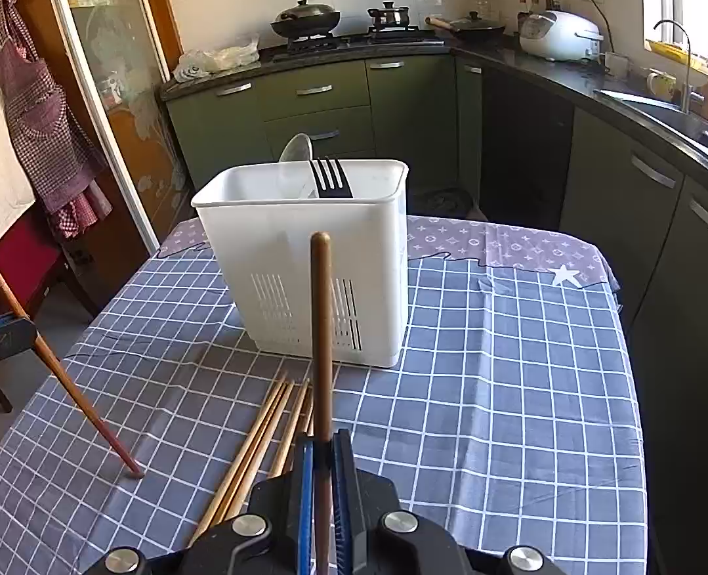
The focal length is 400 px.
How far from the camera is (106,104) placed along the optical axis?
1.061 meters

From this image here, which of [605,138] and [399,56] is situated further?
[399,56]

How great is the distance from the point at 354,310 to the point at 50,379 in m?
0.361

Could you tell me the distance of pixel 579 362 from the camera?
0.310 meters

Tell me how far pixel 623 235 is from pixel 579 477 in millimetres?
759

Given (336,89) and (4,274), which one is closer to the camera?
(4,274)

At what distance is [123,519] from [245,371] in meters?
0.167

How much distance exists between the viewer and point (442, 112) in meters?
1.703

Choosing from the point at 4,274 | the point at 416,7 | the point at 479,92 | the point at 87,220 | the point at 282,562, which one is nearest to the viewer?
the point at 282,562

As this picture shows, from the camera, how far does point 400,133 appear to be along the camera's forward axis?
5.771 ft

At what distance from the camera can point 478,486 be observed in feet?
0.788

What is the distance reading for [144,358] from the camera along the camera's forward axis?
36.8 centimetres

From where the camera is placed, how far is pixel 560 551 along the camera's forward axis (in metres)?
0.195

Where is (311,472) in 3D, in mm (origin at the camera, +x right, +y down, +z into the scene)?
(-10, 46, 93)

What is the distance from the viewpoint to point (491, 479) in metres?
0.243

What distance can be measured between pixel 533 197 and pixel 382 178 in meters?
1.127

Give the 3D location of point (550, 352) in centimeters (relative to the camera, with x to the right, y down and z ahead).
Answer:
(17.3, 5.1, 32.2)

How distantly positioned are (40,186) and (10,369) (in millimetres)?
1008

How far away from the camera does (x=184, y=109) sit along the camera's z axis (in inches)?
60.28

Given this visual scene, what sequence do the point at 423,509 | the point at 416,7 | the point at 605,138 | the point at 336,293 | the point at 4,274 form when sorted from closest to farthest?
the point at 423,509 → the point at 336,293 → the point at 605,138 → the point at 4,274 → the point at 416,7

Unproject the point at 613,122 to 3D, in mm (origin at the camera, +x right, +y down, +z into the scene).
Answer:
(578, -388, 712)

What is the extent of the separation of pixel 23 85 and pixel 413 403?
137.0cm

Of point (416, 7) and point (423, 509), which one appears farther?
point (416, 7)
